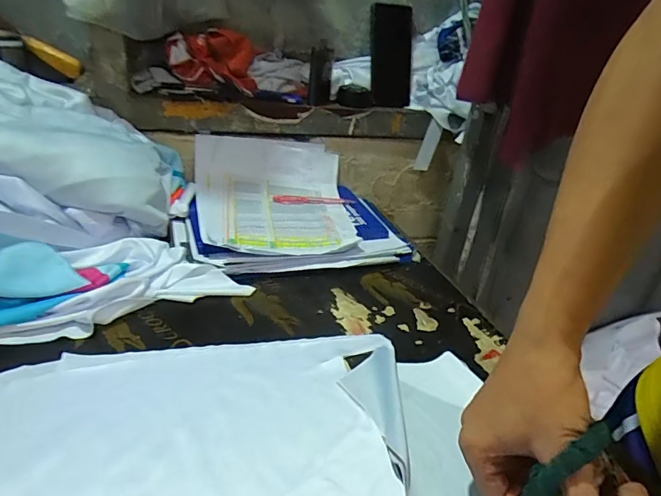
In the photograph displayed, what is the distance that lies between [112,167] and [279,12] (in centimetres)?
37.1

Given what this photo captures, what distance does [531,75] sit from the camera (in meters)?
0.716

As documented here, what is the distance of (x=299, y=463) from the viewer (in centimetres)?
34.6

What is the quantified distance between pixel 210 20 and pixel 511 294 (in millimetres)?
780

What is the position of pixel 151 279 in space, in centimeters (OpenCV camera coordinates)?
(-20.7, 3.6, 51.9)

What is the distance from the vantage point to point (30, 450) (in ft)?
1.085

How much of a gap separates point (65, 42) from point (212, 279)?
402 mm

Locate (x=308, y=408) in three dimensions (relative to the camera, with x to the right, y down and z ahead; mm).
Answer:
(-19, 142, 396)

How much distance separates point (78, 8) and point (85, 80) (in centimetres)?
11.6

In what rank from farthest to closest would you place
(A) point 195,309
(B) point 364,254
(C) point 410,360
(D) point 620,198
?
1. (B) point 364,254
2. (A) point 195,309
3. (C) point 410,360
4. (D) point 620,198

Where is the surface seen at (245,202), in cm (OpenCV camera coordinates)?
(-13.5, -7.3, 71.2)

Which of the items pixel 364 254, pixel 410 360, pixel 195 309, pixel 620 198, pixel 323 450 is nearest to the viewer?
pixel 620 198

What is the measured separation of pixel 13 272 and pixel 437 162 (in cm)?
68.7

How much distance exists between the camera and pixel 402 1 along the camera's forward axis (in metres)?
0.754

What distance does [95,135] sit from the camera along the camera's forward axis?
54.0 centimetres

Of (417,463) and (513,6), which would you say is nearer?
(417,463)

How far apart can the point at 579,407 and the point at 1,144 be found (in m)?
0.579

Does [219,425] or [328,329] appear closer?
[219,425]

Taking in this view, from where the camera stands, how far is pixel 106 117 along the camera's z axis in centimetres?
59.3

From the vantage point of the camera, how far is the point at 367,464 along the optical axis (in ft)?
1.145

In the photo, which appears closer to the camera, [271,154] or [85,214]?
[85,214]

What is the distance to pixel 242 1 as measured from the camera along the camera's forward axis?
0.645 m

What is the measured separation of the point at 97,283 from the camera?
478mm
